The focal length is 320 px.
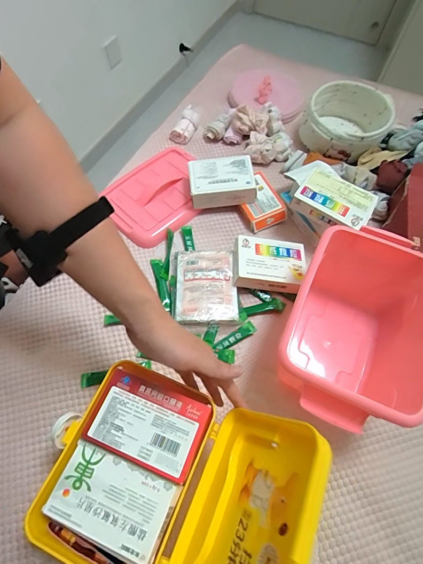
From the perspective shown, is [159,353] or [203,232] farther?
[203,232]

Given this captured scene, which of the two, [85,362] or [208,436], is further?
[85,362]

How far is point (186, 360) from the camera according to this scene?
0.346 meters

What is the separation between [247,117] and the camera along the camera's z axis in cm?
76.8

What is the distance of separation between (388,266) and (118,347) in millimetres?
479

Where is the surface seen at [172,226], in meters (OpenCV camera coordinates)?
(-0.085, -0.121, 0.685)

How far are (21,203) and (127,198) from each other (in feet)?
1.389

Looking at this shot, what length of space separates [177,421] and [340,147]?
26.82 inches

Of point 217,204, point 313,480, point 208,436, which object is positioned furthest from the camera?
point 217,204

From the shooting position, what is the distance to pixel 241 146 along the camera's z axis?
32.21 inches

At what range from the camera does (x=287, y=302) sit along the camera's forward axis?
2.033 feet

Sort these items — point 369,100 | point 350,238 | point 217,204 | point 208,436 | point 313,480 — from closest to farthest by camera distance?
1. point 313,480
2. point 208,436
3. point 350,238
4. point 217,204
5. point 369,100

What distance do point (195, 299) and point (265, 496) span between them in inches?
13.05

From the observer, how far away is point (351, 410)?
0.407m

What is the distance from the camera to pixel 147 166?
77.0 cm

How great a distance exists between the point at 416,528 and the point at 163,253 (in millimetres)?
618

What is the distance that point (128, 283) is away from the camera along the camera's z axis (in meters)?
0.343

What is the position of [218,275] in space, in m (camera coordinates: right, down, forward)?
(0.014, -0.013, 0.609)

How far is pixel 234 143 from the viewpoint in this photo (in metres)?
0.806

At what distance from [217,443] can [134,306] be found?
20.0 centimetres

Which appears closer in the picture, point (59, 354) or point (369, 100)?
point (59, 354)

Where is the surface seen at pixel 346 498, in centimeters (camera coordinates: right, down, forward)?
(20.5, 32.7, 47.7)

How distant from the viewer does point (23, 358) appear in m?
0.559
